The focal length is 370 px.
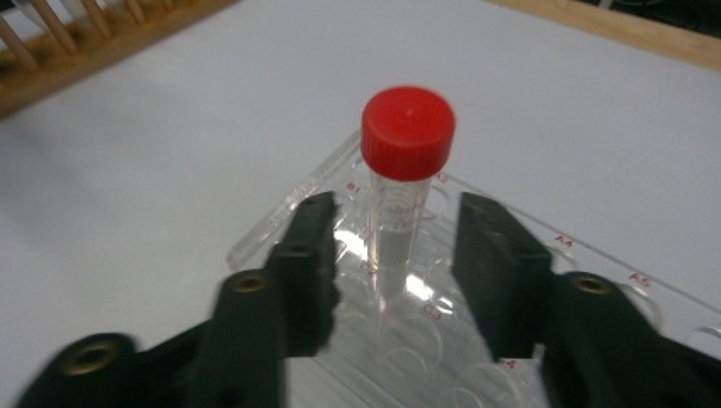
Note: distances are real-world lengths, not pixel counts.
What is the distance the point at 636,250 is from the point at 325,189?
17.8 cm

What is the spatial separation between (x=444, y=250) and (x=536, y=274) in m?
0.130

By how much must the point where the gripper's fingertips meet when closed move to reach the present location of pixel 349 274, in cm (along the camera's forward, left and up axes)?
(8.0, 1.4, -3.0)

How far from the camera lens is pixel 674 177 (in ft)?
0.750

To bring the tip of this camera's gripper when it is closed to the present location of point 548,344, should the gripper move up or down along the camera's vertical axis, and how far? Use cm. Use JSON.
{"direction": "down", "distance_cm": 2.0}

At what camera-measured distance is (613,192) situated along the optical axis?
0.732 ft

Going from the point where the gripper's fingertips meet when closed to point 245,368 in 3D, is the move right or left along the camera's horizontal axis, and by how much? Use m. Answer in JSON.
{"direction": "left", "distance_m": 0.024}

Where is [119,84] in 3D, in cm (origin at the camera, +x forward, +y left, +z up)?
(29.8, 19.5, 9.7)

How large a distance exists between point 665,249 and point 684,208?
0.036 m

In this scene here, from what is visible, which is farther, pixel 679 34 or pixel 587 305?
pixel 679 34

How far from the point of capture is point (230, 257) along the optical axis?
0.204 metres

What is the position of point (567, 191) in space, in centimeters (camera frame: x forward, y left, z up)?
(22.5, -12.7, 0.7)

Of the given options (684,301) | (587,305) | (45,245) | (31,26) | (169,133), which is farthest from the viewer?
(31,26)

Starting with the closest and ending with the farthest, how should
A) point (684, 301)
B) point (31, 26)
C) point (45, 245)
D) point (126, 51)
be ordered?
1. point (684, 301)
2. point (45, 245)
3. point (126, 51)
4. point (31, 26)

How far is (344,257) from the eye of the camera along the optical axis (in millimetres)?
198

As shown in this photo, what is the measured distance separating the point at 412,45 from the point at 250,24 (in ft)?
0.505

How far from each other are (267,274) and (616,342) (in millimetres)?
59

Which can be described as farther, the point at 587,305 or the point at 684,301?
the point at 684,301

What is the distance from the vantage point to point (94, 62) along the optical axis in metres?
0.302

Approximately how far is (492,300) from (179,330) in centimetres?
16.0

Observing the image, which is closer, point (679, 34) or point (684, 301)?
point (684, 301)

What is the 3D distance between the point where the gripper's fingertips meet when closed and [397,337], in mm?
84

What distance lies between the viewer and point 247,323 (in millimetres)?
58

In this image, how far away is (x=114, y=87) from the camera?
0.971 ft

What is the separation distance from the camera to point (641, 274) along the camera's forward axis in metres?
0.191

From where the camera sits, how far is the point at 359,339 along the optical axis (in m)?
0.174

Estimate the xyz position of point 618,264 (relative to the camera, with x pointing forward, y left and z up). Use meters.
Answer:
(0.195, -0.137, -0.032)
